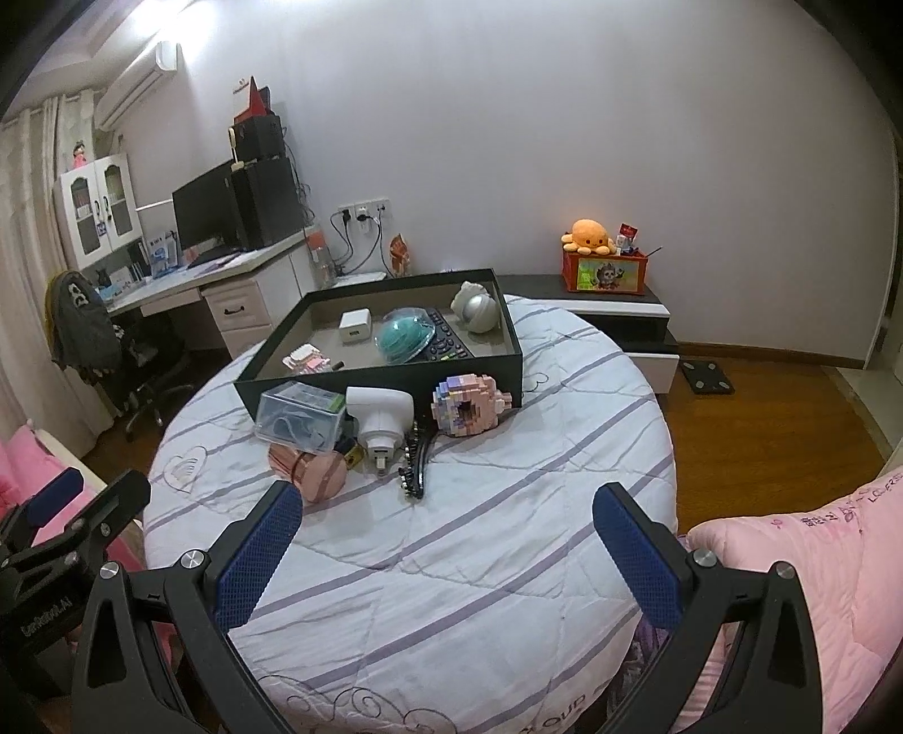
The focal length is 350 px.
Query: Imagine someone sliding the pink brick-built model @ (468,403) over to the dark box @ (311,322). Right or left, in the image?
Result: left
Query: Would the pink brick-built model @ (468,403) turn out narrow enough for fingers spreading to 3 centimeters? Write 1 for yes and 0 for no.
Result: 0
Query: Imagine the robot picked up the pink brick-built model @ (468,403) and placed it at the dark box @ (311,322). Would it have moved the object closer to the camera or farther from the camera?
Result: farther
